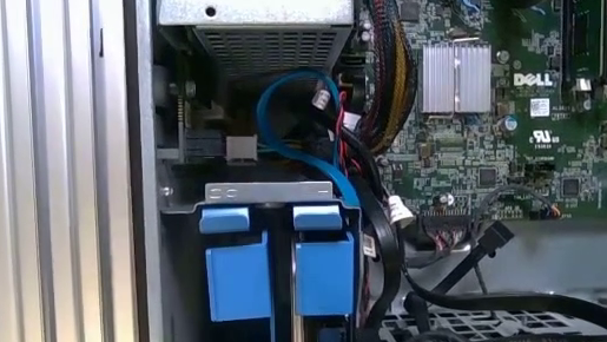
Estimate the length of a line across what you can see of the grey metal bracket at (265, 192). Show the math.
Physical size ~ 4.3 cm
Edge pixels: (205, 194), (331, 191)
Apparent size = sqrt((331 - 205)**2 + (194 - 191)**2) = 126 px
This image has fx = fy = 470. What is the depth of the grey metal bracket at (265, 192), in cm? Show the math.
Depth = focal length * physical size / apparent size = 470 * 4.3 / 126 = 16.0 cm
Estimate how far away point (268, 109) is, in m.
0.227
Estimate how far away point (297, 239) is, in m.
0.164
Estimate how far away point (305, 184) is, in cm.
16.3
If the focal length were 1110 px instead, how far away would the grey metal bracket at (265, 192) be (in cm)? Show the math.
Depth = focal length * physical size / apparent size = 1110 * 4.3 / 126 = 37.9 cm
